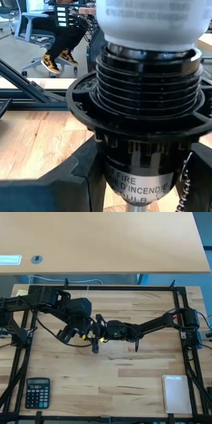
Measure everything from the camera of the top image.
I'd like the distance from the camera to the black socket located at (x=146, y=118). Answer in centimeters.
approx. 6.3 cm
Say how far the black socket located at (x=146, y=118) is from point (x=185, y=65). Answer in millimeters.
approx. 21 mm
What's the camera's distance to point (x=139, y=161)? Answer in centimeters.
approx. 6.9 cm
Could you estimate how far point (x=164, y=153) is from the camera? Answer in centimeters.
approx. 6.6 cm
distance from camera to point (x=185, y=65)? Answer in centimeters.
approx. 6.0 cm
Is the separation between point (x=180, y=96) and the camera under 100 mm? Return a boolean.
true
